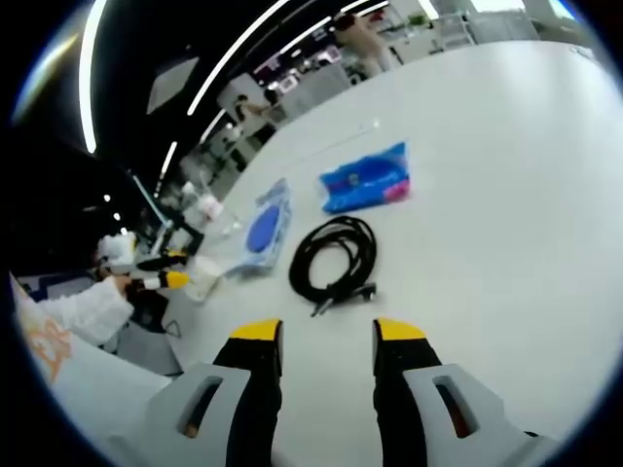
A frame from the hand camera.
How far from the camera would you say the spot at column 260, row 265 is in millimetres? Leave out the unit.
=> 287
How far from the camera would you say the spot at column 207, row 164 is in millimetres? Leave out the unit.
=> 4211
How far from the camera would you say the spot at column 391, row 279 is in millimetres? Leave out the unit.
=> 175
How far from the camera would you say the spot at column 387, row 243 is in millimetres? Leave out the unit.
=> 202
